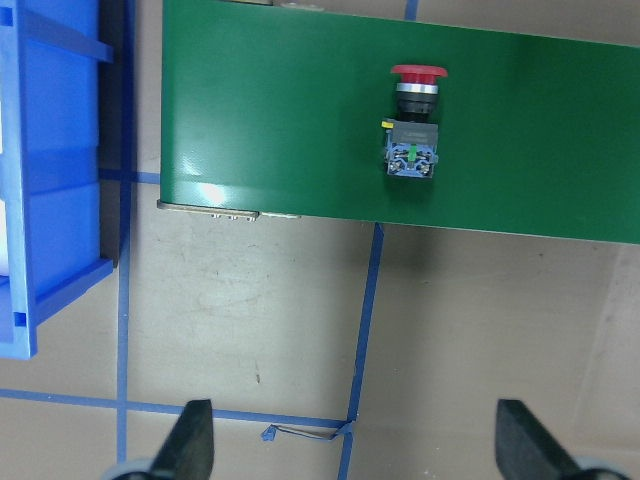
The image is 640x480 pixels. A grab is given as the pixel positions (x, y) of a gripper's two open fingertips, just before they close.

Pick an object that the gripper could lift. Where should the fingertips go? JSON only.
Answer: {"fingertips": [[370, 146], [447, 151]]}

